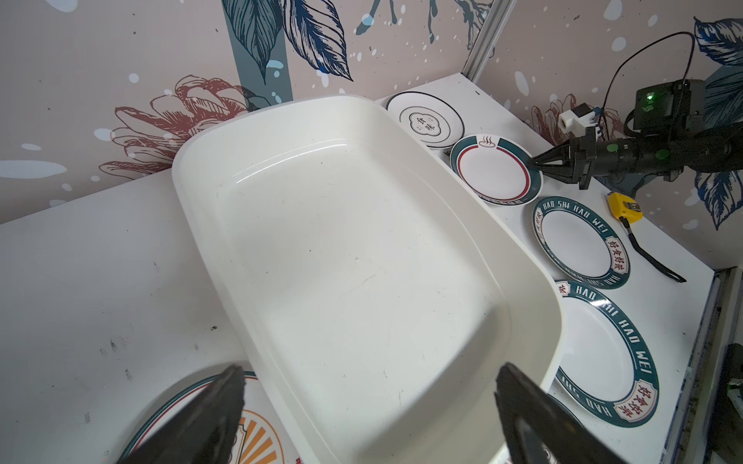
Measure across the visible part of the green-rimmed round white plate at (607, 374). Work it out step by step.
Real size ≈ 17.1 cm
Edge pixels: (607, 297), (608, 422)
Size in pixels = √((608 - 607)² + (422 - 297)²) = 125 px
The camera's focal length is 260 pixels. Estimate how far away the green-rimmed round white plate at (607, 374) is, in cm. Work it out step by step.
Distance = focal length · real size / size in pixels = 260 · 17.1 / 125 = 35.6 cm
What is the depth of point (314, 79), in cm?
49.4
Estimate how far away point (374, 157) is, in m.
0.48
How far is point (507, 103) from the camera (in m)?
0.75
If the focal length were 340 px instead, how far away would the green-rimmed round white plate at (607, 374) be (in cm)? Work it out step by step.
Distance = focal length · real size / size in pixels = 340 · 17.1 / 125 = 46.5 cm
